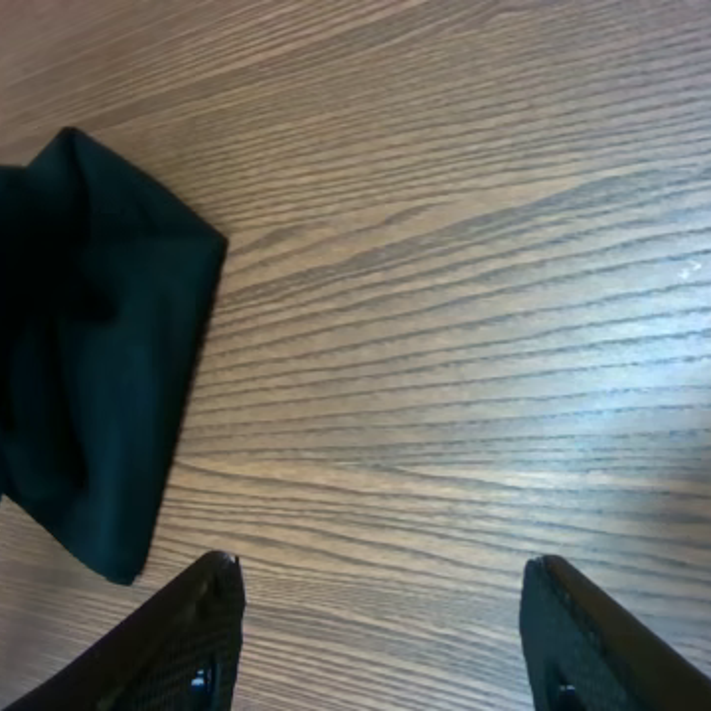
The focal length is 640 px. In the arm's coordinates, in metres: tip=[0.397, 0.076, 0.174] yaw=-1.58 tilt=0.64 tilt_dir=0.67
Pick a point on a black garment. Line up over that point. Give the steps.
Black garment: pixel (66, 313)
Spot straight below the gripper: (574, 463)
Offset right in the image ~ -0.292 m
Offset up in the image ~ 0.073 m
Image right, in the arm's axes = (cos(yaw), sin(yaw)) = (cos(-1.58), sin(-1.58)) = (-0.009, -1.000)
Image up, in the arm's axes = (-sin(yaw), cos(yaw)) = (1.000, -0.009)
Move = offset right * image right + offset up * image up = -0.292 * (-0.009, -1.000) + 0.073 * (1.000, -0.009) = (0.076, 0.291) m
Target = tip + move = (0.397, 0.076) + (0.076, 0.291) = (0.473, 0.367) m
Distance to move = sqrt(0.076**2 + 0.291**2) = 0.301 m
Lined up before the move (within 0.02 m)? 0.301 >= 0.02, so no
